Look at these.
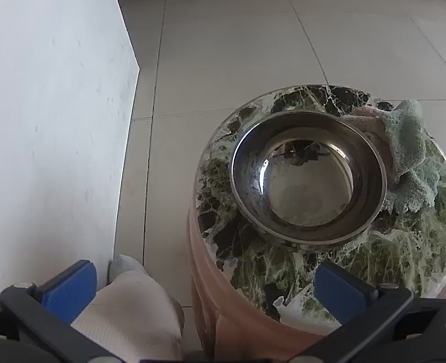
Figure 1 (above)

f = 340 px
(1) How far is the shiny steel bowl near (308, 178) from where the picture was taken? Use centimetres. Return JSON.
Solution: {"result_cm": 29.4}
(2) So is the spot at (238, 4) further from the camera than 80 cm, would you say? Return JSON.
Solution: {"result": true}
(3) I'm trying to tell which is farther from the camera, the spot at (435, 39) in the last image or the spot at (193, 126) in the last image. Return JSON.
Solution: {"result": "spot at (435, 39) in the last image"}
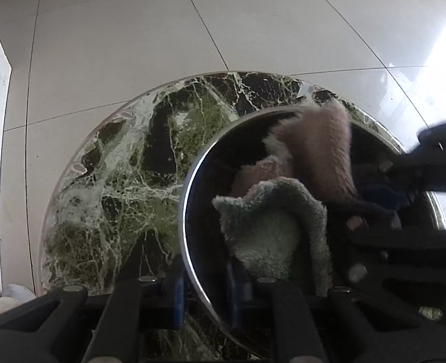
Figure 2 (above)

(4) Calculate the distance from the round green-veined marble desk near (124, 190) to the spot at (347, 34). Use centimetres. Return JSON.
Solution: {"result_cm": 131.4}
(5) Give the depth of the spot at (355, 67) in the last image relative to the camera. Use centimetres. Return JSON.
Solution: {"result_cm": 113.2}
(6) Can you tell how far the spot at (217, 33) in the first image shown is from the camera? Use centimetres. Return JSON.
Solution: {"result_cm": 138.6}
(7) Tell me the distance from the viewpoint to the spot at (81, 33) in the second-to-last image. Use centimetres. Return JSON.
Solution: {"result_cm": 72.2}
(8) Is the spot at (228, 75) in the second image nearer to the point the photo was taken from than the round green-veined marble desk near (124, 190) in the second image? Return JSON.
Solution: {"result": false}
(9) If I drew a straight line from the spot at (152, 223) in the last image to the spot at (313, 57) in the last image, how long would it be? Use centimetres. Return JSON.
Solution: {"result_cm": 108.5}
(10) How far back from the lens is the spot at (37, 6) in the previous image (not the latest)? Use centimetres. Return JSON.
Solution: {"result_cm": 50.8}
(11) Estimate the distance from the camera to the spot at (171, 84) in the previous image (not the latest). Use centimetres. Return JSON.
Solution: {"result_cm": 121.7}
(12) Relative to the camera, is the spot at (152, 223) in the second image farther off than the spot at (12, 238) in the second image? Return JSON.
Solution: {"result": false}
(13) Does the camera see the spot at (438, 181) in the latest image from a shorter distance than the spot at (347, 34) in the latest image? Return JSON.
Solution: {"result": true}
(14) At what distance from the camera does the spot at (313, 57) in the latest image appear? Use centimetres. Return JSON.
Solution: {"result_cm": 112.2}
